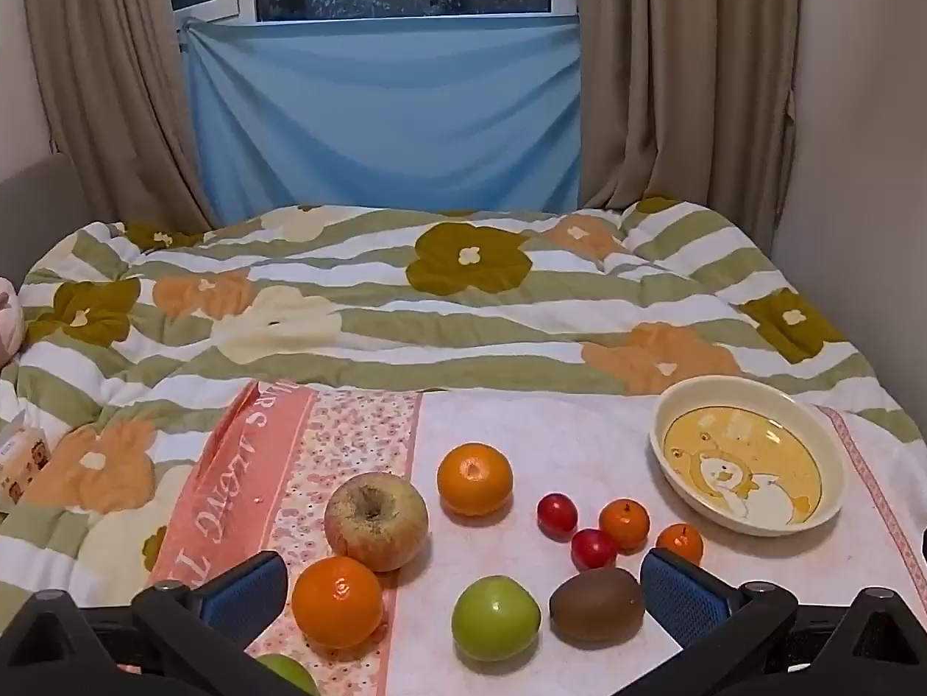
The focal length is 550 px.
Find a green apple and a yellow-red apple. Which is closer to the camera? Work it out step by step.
Green apple: pixel (496, 618), depth ≈ 32.2 cm
Yellow-red apple: pixel (376, 520), depth ≈ 36.4 cm
Compare the depths: 32.2 < 36.4
Closer: green apple
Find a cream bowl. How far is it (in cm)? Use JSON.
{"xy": [833, 464], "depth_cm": 43.1}
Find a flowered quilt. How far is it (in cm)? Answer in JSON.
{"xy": [400, 301], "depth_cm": 103.1}
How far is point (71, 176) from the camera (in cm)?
119.4
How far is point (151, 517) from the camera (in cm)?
68.1
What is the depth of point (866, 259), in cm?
102.2
